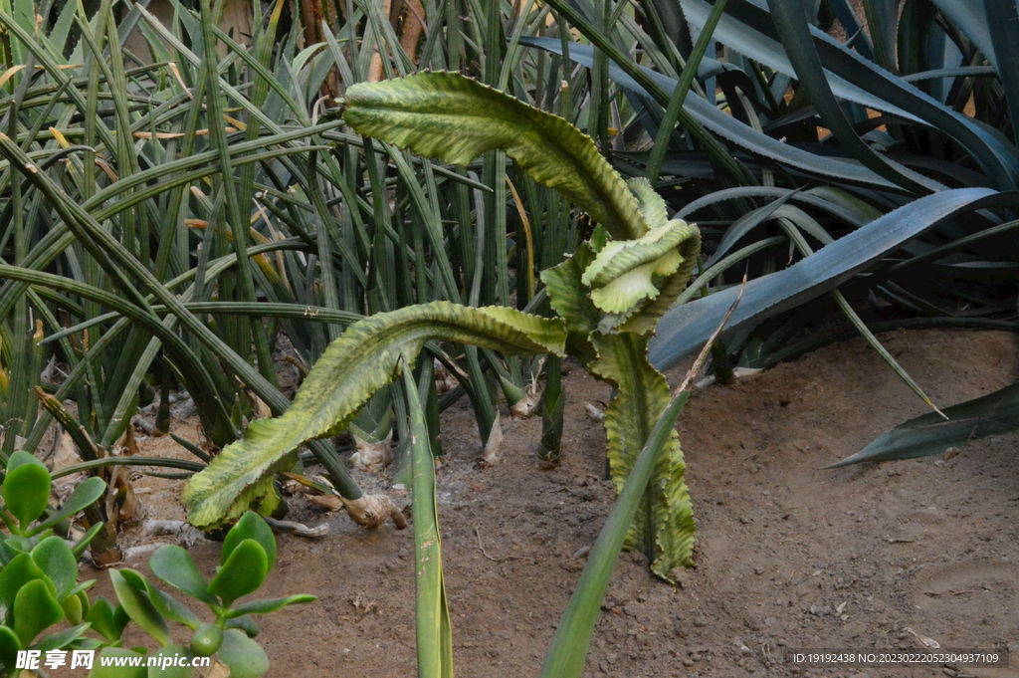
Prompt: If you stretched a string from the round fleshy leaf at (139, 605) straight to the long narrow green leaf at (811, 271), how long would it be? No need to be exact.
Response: Around 24 inches

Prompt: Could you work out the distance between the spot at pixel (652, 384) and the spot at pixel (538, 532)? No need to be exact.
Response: Around 8 inches

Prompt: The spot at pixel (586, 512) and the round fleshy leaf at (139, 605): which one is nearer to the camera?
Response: The round fleshy leaf at (139, 605)

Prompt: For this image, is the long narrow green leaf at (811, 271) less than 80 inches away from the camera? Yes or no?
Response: Yes

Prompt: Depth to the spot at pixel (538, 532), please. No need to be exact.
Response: Around 41 inches

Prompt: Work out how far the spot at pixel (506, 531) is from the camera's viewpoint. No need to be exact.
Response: Around 41 inches

